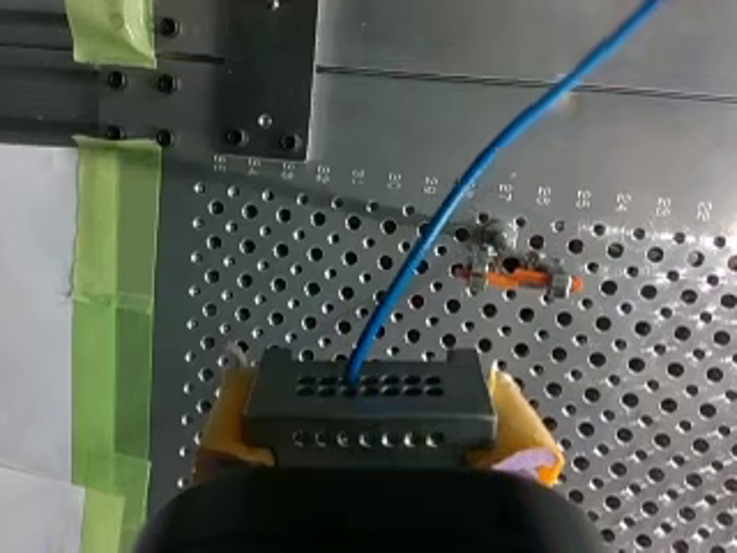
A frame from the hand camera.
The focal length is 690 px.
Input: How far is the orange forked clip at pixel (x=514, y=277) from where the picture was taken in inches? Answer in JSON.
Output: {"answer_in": 8.6}
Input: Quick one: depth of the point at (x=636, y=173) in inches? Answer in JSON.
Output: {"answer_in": 14.3}
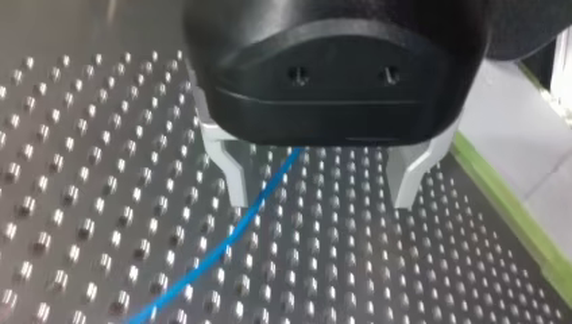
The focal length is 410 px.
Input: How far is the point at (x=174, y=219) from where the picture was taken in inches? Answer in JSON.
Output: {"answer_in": 9.0}
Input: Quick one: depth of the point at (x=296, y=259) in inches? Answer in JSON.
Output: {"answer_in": 9.9}
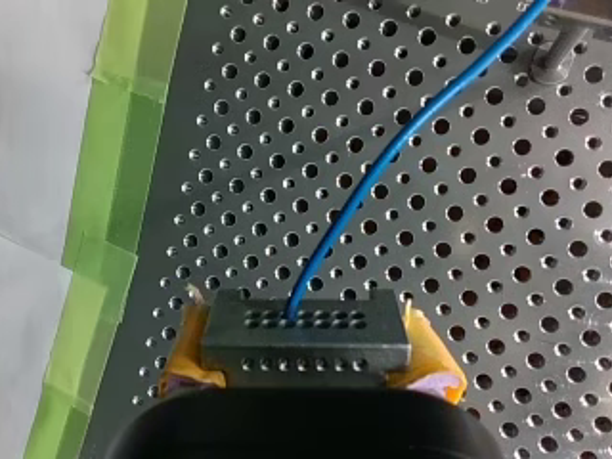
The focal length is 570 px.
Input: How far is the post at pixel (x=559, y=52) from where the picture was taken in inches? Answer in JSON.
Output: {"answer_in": 9.7}
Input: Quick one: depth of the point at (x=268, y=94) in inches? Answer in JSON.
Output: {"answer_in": 12.6}
